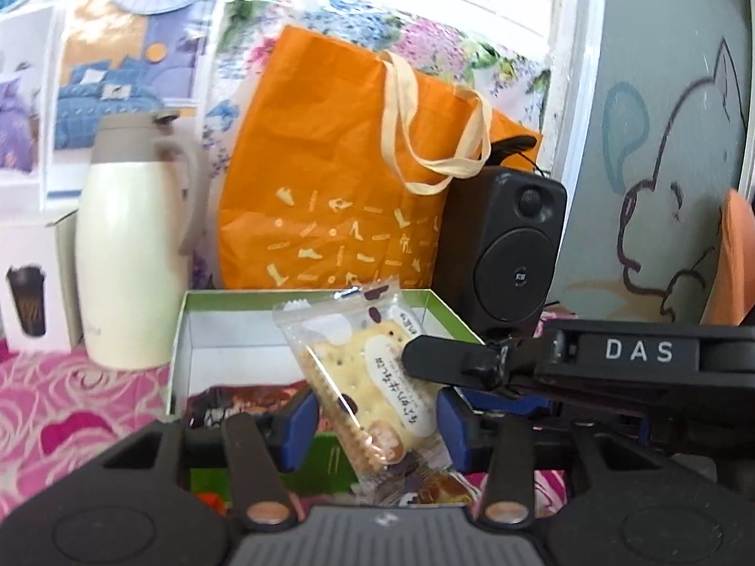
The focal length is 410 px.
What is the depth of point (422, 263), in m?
0.54
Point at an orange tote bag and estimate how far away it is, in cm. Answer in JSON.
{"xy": [334, 173], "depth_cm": 42.2}
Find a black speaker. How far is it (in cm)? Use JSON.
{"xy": [508, 255], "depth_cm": 44.7}
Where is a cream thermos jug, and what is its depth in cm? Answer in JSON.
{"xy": [127, 255], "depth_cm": 32.4}
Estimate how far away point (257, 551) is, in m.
0.05
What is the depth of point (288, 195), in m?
0.41
